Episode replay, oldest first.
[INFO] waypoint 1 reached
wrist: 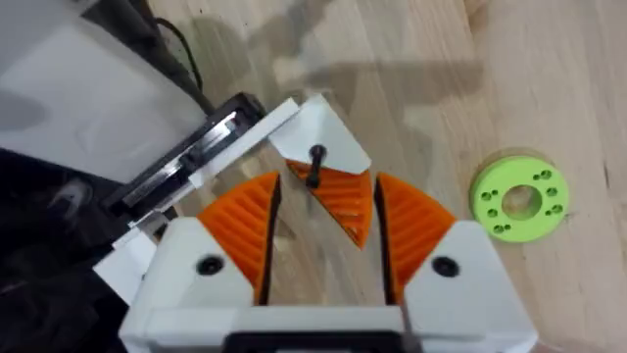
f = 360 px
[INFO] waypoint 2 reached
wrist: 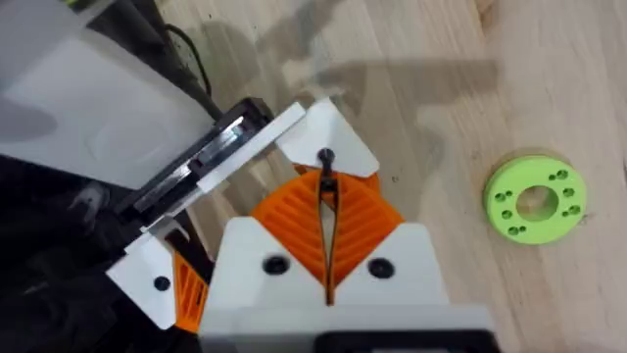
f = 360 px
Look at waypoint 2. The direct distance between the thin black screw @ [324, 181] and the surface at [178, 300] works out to 12 centimetres.
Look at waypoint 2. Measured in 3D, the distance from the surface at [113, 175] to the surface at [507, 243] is 37 centimetres.
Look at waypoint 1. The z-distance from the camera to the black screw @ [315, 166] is 20 centimetres.
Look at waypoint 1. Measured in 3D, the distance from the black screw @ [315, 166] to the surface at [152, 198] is 10 centimetres.
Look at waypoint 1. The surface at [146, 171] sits 19 centimetres from the camera.
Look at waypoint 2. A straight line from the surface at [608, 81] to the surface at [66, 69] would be 41 centimetres long.
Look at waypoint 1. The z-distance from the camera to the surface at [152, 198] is 20 centimetres.
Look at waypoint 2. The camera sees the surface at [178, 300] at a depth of 22 centimetres.
